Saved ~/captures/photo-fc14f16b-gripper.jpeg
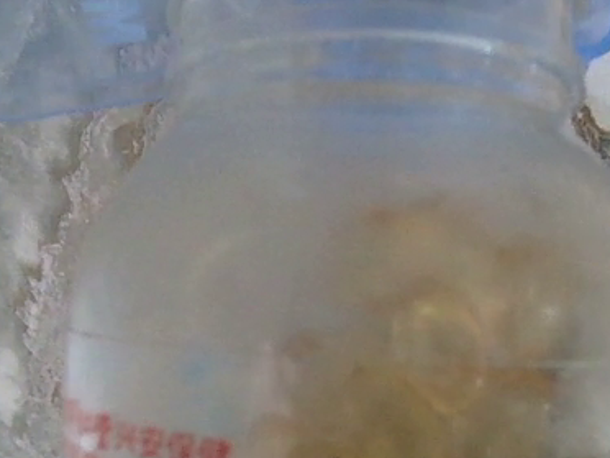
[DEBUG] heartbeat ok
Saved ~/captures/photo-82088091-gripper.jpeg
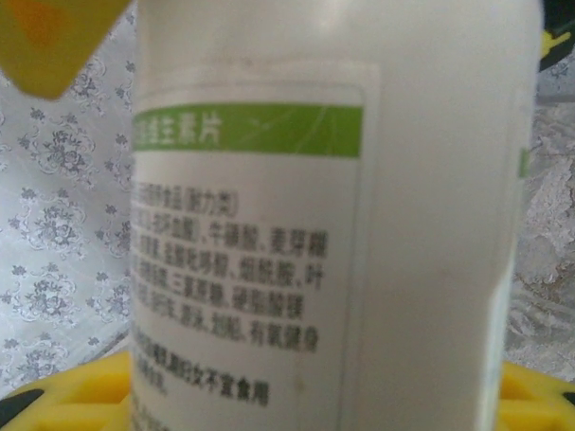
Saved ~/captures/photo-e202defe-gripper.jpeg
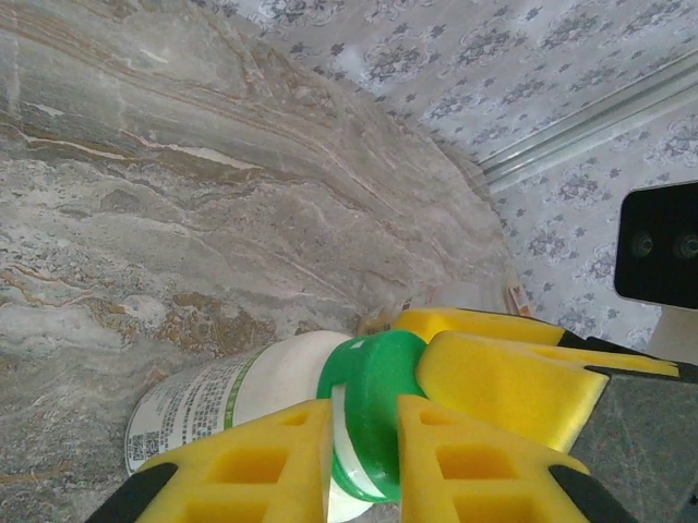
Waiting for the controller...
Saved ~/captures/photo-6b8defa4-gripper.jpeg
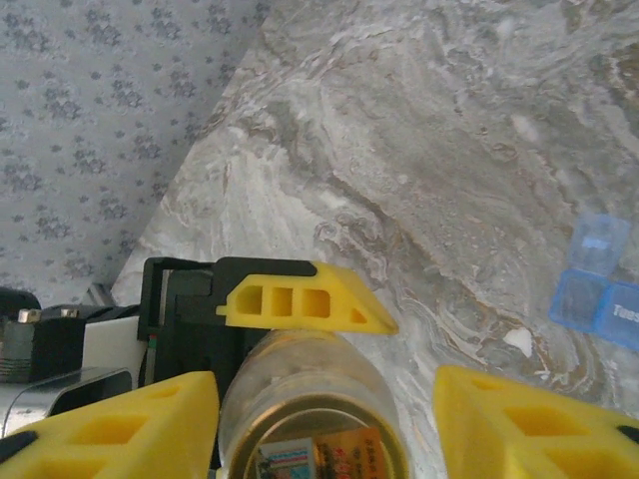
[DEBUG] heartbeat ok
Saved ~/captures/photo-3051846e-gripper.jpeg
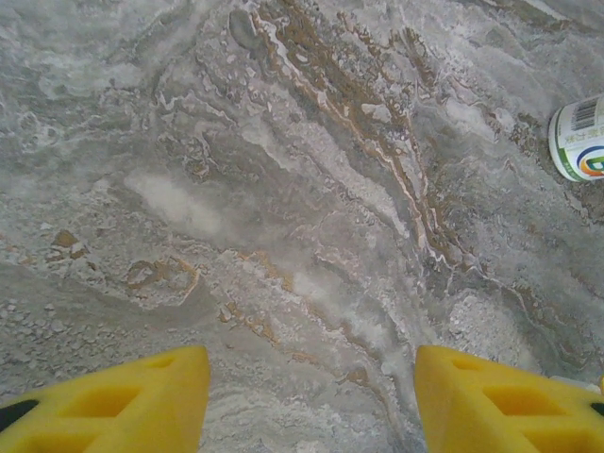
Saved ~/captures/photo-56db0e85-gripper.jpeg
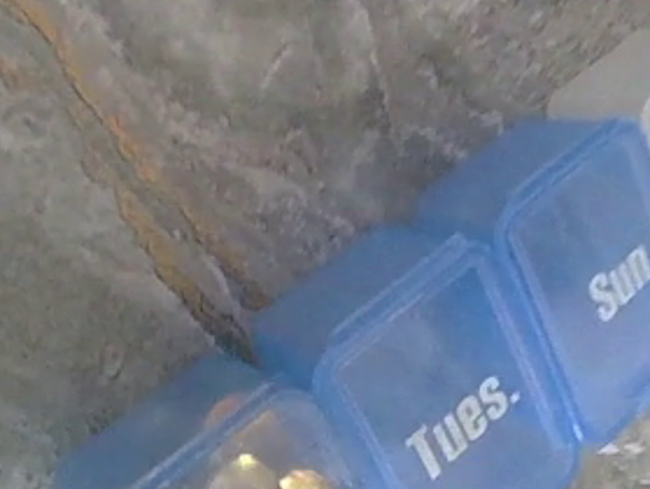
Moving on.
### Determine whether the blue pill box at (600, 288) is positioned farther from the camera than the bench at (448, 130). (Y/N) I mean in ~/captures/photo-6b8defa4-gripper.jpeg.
N

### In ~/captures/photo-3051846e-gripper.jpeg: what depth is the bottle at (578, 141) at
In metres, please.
About 0.213 metres from the camera.

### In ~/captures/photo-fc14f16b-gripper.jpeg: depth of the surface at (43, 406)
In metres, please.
That's 0.184 metres.

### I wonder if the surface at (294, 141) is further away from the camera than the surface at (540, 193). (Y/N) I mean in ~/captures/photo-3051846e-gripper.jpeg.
N

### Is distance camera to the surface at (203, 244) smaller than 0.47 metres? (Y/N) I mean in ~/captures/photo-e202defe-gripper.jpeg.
Y

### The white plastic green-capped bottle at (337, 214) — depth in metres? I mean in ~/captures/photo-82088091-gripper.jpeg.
It's roughly 0.039 metres from the lens.

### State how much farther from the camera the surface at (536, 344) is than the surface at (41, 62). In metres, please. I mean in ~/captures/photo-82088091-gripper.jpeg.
Just about 0.238 metres.

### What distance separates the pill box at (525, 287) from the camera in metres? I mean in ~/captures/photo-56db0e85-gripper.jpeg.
Depth: 0.113 metres.

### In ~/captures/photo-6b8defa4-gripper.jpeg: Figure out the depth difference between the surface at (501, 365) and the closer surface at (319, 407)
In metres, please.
It's 0.217 metres deeper.

